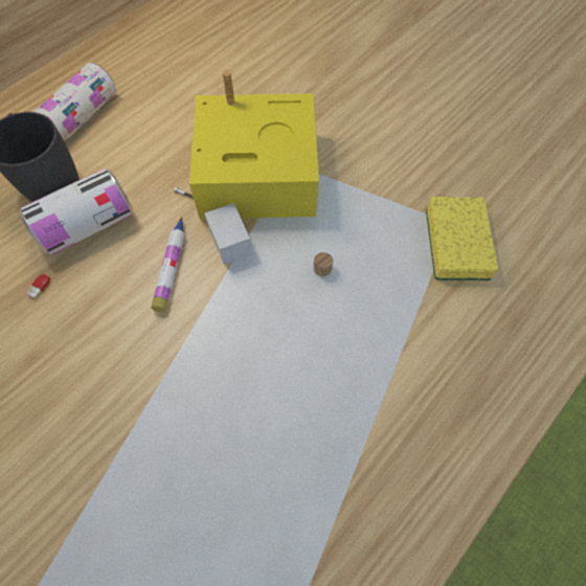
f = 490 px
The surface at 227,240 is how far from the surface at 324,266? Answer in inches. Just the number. 4.9
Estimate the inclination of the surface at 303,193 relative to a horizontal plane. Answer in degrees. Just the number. 90
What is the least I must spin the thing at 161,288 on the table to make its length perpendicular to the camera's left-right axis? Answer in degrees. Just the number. 6
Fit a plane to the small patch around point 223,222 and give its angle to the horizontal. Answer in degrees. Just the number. 0
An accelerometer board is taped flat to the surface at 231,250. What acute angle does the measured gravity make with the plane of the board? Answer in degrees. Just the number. 1
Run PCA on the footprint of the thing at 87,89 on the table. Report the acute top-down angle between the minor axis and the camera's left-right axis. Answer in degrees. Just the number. 30
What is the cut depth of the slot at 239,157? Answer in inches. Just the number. 0.4
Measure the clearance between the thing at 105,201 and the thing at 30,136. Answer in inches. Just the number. 0.6
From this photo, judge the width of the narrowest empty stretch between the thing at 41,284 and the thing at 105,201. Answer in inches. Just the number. 1.0
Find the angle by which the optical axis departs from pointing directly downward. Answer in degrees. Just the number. 26
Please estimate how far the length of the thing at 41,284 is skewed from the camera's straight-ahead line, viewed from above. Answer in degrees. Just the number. 26
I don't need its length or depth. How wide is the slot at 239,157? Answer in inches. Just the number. 0.6
